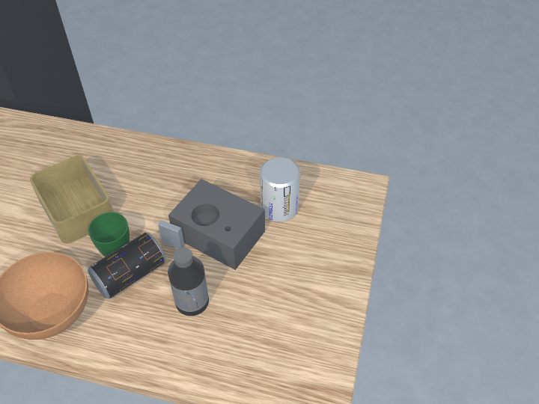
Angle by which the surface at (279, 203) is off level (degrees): 90
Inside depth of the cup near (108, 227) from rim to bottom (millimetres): 57
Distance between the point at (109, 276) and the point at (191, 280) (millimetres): 157
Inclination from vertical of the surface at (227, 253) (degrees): 0
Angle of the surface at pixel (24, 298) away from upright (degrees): 48
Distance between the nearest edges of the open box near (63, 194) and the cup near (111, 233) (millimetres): 18
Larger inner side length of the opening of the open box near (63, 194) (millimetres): 136
